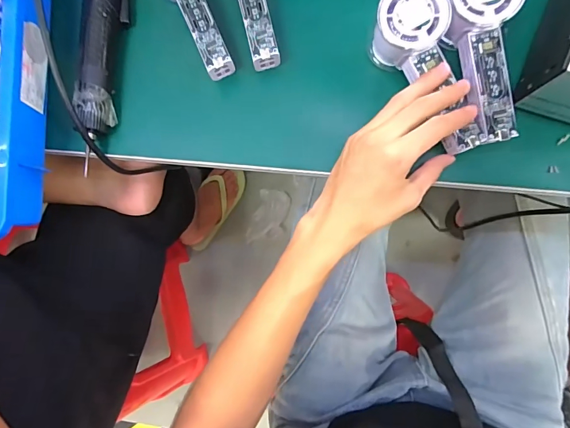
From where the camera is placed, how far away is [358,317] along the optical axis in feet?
1.652

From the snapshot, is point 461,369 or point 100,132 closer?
point 100,132

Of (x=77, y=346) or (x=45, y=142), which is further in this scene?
(x=77, y=346)

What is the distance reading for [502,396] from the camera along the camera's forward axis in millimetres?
472

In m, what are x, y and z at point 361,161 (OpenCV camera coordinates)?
(0.060, -0.042, 0.317)

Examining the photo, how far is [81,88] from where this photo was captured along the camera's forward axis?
1.192ft

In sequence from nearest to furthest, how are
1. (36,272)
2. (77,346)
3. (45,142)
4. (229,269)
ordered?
(45,142)
(77,346)
(36,272)
(229,269)

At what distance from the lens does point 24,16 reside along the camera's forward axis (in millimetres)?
349

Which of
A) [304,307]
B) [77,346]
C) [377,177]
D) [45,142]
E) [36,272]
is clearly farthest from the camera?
[36,272]

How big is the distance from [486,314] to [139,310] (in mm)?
473

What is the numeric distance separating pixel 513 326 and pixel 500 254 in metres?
0.098

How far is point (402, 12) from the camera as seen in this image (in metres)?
0.324

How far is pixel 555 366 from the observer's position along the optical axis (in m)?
0.496

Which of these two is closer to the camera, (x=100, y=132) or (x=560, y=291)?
(x=100, y=132)

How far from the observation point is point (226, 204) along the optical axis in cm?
112.0

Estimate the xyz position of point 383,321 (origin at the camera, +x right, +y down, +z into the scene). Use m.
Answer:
(0.134, 0.149, 0.540)

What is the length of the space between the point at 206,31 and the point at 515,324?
49.4 centimetres

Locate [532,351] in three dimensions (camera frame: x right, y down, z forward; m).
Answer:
(0.298, 0.168, 0.491)

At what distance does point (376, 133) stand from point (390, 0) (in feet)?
0.373

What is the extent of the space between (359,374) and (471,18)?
1.255ft

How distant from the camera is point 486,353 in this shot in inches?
19.74

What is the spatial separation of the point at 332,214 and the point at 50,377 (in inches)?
14.49

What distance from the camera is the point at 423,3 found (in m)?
0.325
